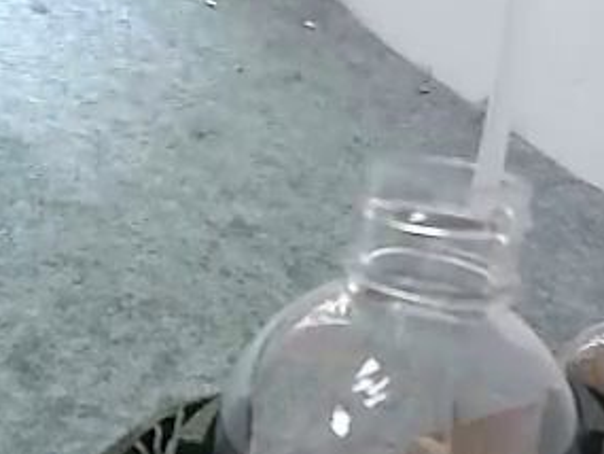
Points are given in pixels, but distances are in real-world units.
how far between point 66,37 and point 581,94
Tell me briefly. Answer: The distance of point 66,37 from point 581,94 is about 28.8 cm.
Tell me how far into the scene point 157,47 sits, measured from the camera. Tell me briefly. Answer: Point 157,47 lies at roughly 51.5 cm from the camera.
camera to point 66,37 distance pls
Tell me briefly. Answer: The z-distance from the camera to point 66,37 is 49.9 cm.
